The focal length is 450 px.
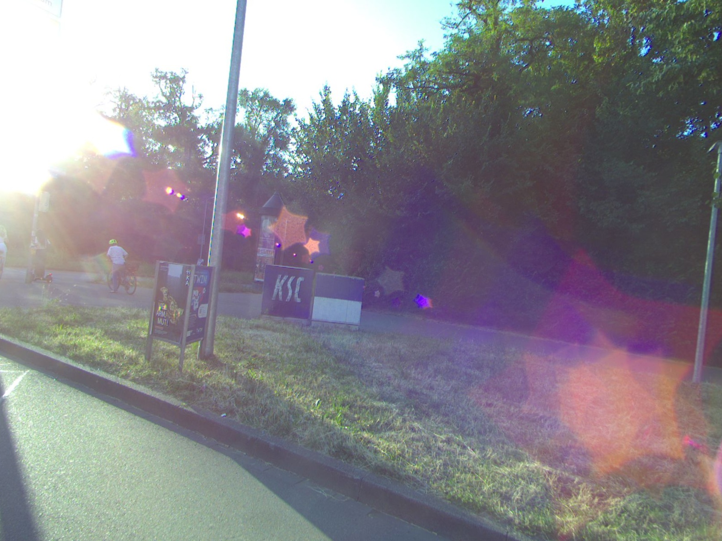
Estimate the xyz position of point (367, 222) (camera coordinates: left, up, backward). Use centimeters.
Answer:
(-28, 189, -1808)

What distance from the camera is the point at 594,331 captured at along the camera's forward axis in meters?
14.1

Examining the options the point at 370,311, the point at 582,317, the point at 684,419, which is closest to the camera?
the point at 684,419

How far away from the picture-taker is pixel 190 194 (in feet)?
154

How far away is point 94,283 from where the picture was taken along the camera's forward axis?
56.3 feet

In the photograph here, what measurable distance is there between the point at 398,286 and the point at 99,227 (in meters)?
34.4

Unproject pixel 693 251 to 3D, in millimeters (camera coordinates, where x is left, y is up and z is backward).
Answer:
(-9164, 507, -12638)

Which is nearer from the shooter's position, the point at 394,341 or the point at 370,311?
the point at 394,341

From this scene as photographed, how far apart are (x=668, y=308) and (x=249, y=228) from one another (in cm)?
4605

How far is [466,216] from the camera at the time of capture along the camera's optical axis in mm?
15734

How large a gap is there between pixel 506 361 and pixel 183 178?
46743 mm

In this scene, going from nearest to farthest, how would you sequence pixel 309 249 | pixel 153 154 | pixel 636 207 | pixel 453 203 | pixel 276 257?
pixel 636 207 → pixel 453 203 → pixel 276 257 → pixel 153 154 → pixel 309 249

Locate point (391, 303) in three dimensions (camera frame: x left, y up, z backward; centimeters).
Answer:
(-116, -124, -1741)

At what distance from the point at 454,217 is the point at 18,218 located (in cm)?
3798

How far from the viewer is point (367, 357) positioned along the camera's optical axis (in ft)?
22.4

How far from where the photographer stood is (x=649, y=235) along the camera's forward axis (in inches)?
535

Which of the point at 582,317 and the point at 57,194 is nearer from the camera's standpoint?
the point at 582,317

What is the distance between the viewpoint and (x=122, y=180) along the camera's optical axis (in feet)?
127

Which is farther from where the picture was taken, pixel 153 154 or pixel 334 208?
pixel 153 154

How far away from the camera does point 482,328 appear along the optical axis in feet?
50.2

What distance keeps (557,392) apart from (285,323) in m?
5.91

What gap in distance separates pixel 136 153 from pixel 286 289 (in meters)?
40.2

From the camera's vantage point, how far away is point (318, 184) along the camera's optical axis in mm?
20180
